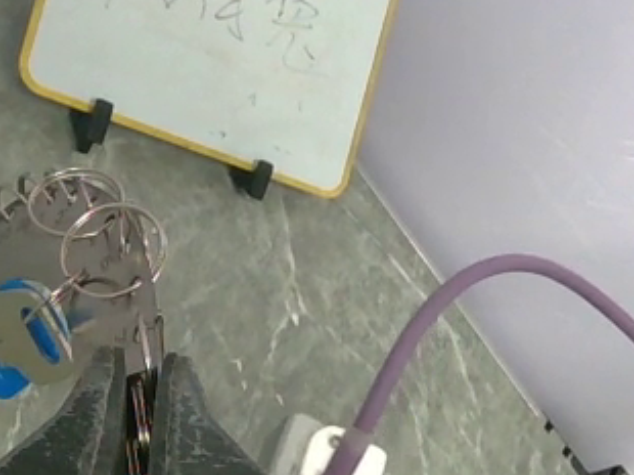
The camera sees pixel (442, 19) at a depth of 767 mm.
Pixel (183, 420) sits 104 mm from the camera.
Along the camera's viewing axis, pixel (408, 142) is 825 mm out.
